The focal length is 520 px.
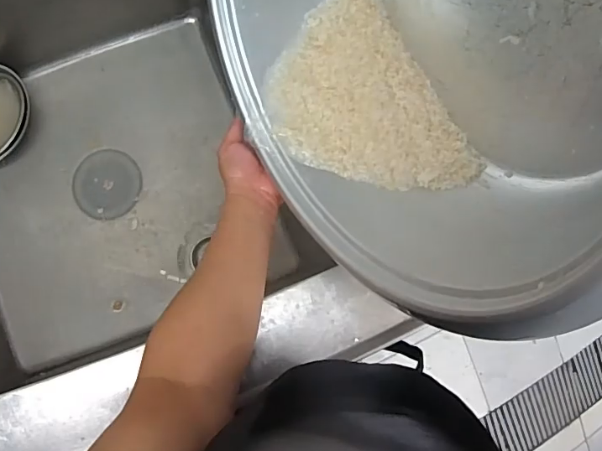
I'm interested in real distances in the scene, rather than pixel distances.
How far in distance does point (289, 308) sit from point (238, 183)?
127 millimetres

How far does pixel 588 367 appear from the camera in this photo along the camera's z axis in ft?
4.816

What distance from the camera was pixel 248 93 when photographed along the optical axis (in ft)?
1.567

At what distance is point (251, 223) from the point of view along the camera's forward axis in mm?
459

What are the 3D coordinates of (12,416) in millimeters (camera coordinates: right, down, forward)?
(-272, 185, 411)

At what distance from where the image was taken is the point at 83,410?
42.8 centimetres

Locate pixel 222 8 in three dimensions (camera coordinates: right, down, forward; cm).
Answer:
(-7.5, -20.5, 45.6)

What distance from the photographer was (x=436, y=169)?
473mm

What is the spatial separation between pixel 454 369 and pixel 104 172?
1.069m

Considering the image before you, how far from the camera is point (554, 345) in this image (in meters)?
1.456

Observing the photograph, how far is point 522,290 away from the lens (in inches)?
11.04

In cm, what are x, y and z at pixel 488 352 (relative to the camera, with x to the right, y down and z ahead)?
(54.8, 37.7, 141.4)

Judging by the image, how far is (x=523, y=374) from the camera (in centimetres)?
142.5

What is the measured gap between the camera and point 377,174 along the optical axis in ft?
1.561
